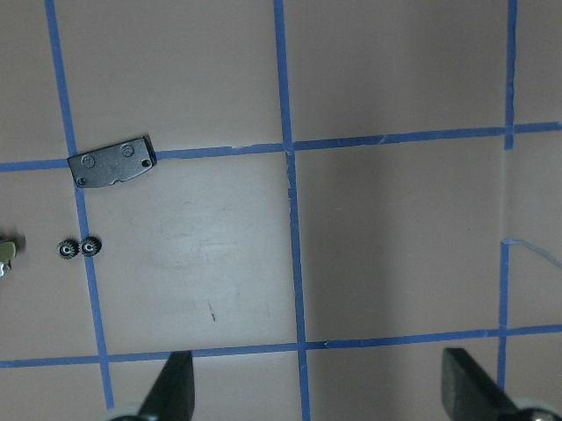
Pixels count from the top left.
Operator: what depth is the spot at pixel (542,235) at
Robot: The camera is 467 millimeters from the spot at pixel (542,235).
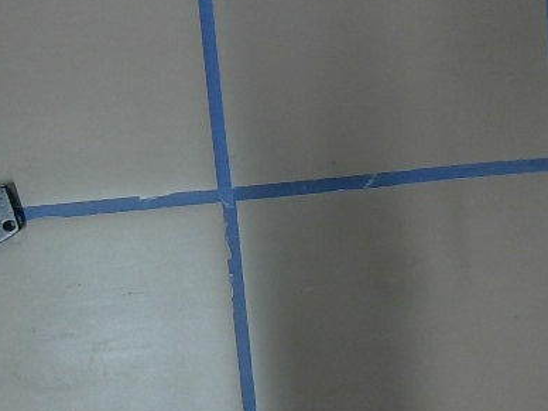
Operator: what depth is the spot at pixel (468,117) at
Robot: The camera is 474 millimeters from the spot at pixel (468,117).
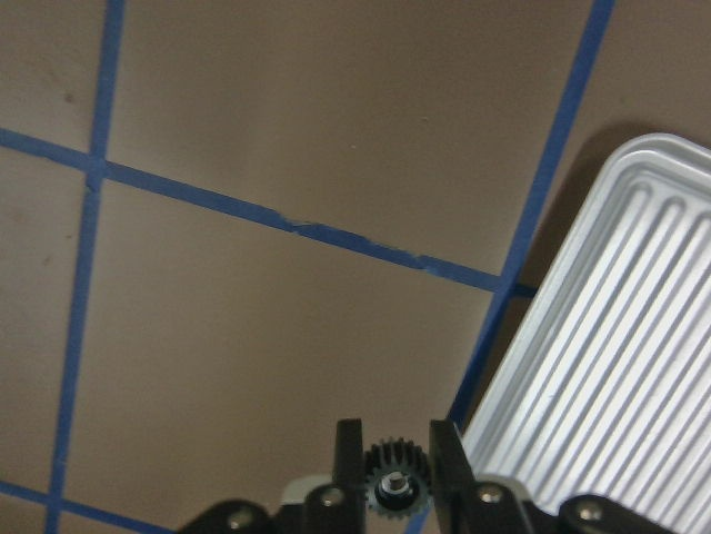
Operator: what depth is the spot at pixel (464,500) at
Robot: The camera is 113 millimeters from the spot at pixel (464,500).
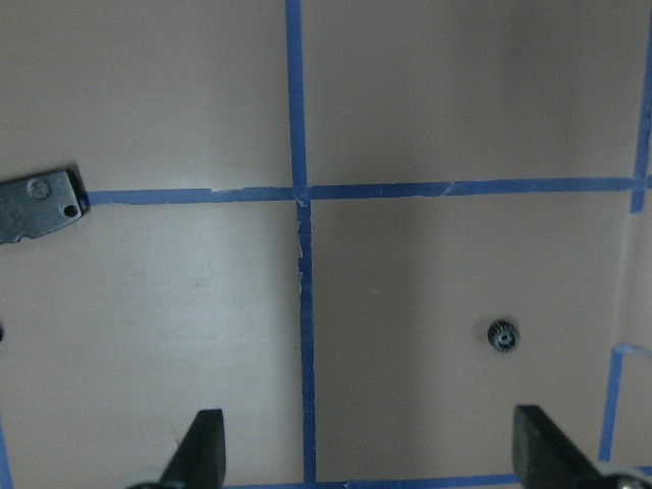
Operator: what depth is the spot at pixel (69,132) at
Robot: The camera is 318 millimeters from the spot at pixel (69,132).
